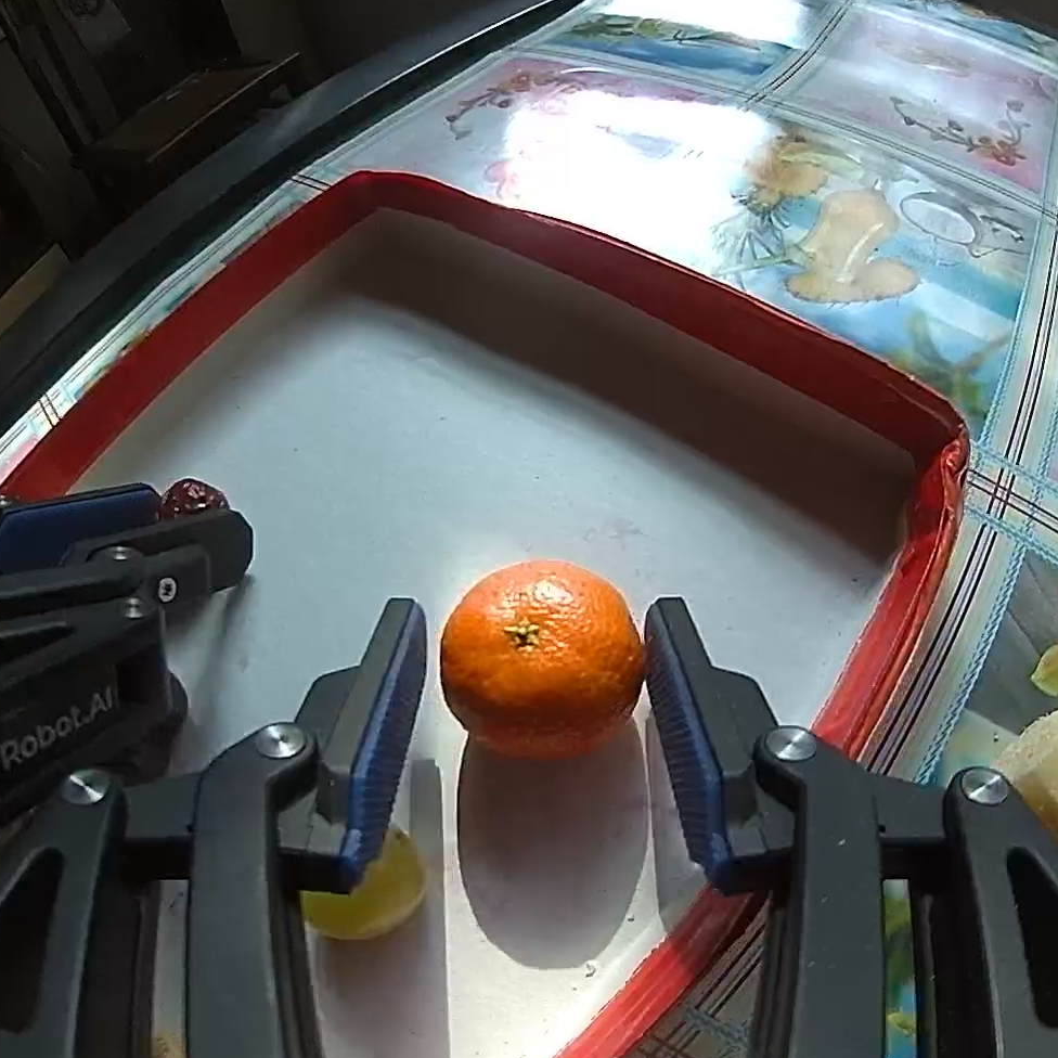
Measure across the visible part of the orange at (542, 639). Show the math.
Actual size ≈ 3.4 cm
Edges: (542, 560), (542, 757)
Size in the image = 757 - 560 = 197 px
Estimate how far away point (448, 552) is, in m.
0.152
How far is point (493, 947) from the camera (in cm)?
10.1
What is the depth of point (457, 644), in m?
0.108
